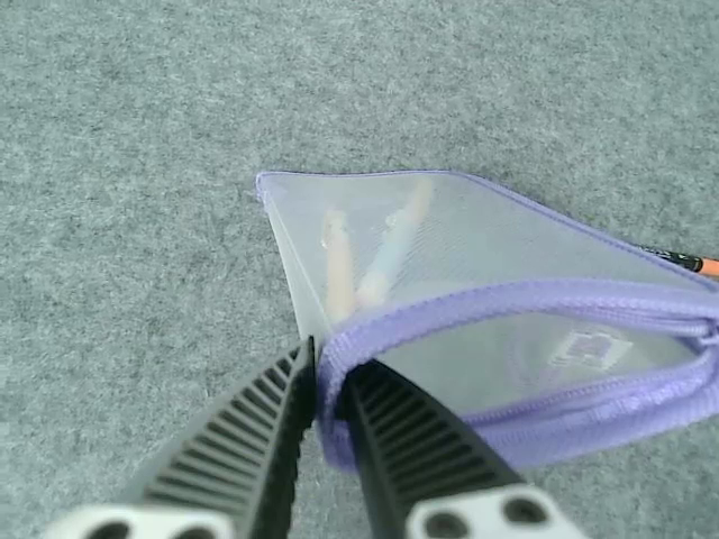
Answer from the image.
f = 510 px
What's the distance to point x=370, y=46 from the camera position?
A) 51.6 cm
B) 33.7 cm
B
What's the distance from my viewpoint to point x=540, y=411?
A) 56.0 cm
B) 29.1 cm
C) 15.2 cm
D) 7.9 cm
C
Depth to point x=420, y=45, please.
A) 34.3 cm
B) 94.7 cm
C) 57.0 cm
A
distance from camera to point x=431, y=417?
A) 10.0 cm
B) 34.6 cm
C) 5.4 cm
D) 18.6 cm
A
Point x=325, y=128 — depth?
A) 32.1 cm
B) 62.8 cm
A
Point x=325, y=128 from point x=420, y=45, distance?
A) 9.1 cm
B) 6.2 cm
A
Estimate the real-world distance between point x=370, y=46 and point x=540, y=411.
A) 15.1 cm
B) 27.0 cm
B
